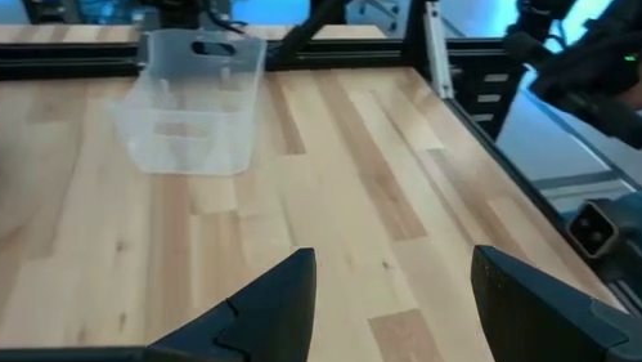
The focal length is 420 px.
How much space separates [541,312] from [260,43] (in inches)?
21.77

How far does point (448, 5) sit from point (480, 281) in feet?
12.368

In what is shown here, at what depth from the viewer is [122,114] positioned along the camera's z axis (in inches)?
16.14

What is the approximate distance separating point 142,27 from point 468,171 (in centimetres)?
47.3

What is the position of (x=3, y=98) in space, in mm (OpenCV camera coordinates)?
(-386, -100, 541)

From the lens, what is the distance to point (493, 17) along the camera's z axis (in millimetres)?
3282

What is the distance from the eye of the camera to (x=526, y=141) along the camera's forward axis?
2176 mm

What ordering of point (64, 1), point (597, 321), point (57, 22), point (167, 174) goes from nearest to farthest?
point (597, 321) → point (167, 174) → point (64, 1) → point (57, 22)

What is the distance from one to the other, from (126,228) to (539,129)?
2.391 metres

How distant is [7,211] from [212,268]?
0.660 feet

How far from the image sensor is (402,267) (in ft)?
1.224

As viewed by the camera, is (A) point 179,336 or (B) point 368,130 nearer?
(A) point 179,336

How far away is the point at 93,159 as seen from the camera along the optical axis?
46.4 centimetres

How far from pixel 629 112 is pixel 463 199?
181 millimetres

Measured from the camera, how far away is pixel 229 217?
410mm

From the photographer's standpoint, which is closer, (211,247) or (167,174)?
(211,247)

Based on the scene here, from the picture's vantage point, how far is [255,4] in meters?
2.987

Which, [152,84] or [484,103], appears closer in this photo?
[152,84]

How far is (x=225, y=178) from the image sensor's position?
454mm

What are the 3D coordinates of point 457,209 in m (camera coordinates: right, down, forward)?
(0.147, 0.031, 0.439)

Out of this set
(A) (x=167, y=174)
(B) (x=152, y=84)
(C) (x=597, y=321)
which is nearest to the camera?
(C) (x=597, y=321)

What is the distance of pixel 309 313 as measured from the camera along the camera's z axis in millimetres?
95

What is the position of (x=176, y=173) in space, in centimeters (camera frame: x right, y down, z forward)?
(-15.1, -0.8, 45.4)
